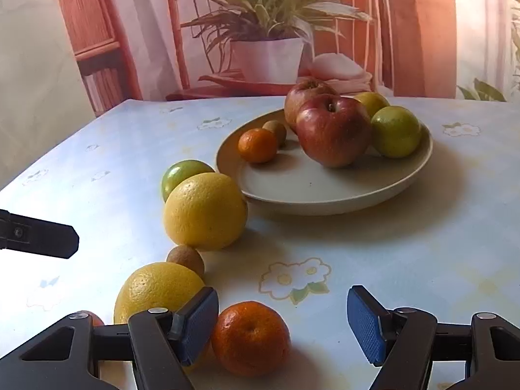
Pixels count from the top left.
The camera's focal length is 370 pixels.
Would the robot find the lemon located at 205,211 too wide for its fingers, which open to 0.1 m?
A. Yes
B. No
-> B
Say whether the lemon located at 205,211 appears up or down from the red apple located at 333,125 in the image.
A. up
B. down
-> B
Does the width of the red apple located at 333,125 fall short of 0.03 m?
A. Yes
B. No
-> B
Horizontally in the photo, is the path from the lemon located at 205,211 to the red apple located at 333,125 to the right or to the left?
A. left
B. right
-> B
